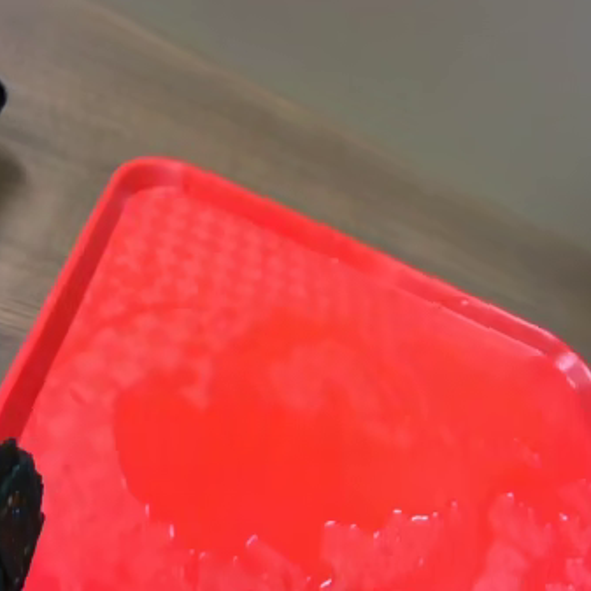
Question: Which way, and how far, should the hand shift sideways to be centered on the tray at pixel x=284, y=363? Reply in plain English.
Answer: In the left-right direction, the tray is displaced from the claw by 0.8 inches to the left.

Question: The tray — depth? Reply in plain English.
Answer: The tray has a depth from the camera of 12.7 inches.

